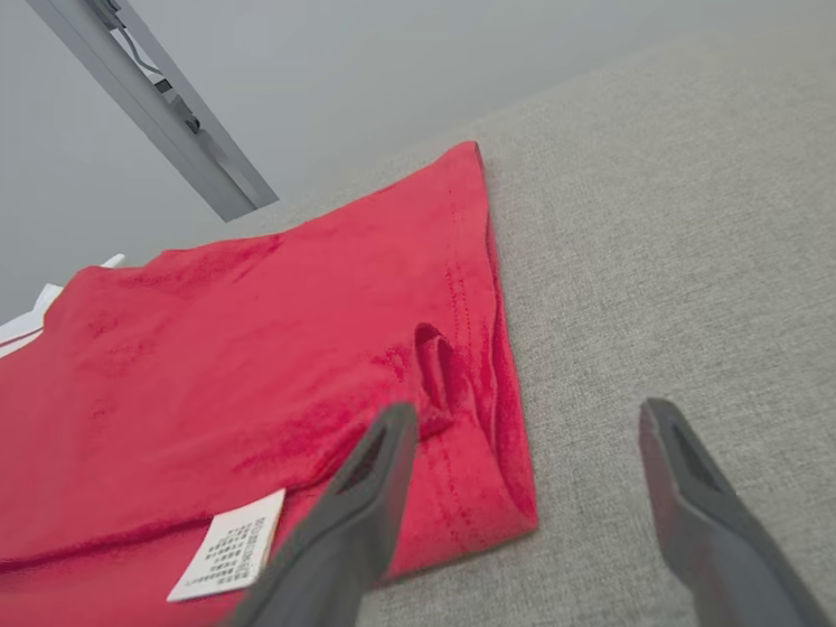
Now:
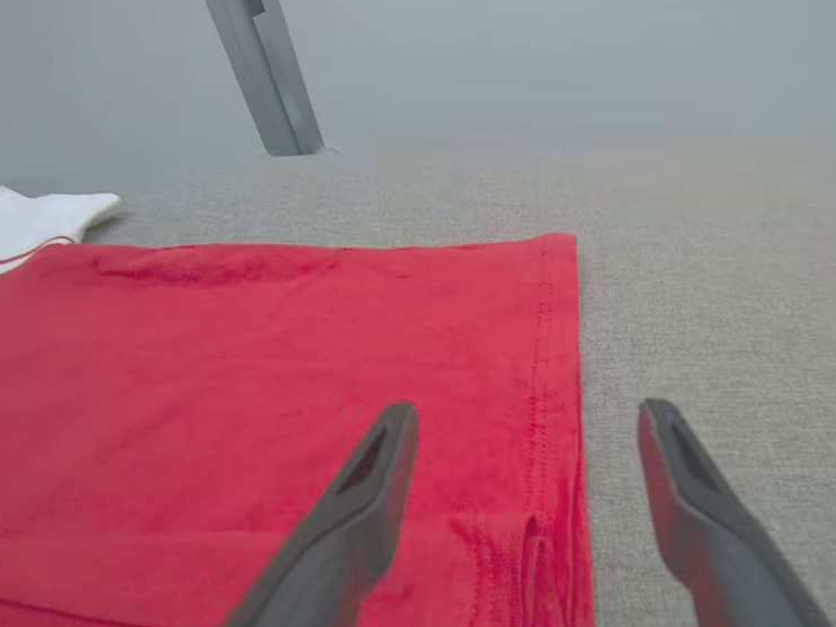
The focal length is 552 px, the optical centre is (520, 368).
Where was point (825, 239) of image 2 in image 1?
[813, 103]
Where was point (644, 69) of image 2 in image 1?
[572, 10]
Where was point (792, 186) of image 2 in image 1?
[758, 60]
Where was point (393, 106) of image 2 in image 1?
[338, 147]
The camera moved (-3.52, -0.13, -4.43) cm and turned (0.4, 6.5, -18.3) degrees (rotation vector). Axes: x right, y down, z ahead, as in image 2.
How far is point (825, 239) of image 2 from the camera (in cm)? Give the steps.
Match in image 1: (813, 103)
Lens distortion: small
Without the rotation = (813, 103) rotated by (-0.4, -6.5, 18.3) degrees = (799, 212)
Parallax in y = 212 - 239 = -27 px
Pixels from centre = 212 - 368 = -156 px
Depth = (focal length * move down - pixels from centre * move ahead) / parallax = (552 * (-0.13) - (-156) * (-4.43)) / (-27) = (-71.76 - 691.08) / (-27) = -762.84 / (-27) = 28.3 cm
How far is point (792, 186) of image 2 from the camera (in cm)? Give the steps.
Match in image 1: (758, 60)
Lens distortion: small
Without the rotation = (758, 60) rotated by (-0.4, -6.5, 18.3) degrees = (765, 156)
Parallax in y = 156 - 186 = -30 px
Pixels from centre = 156 - 368 = -212 px
Depth = (focal length * move down - pixels from centre * move ahead) / parallax = (552 * (-0.13) - (-212) * (-4.43)) / (-30) = (-71.76 - 939.16) / (-30) = -1010.92 / (-30) = 33.7 cm
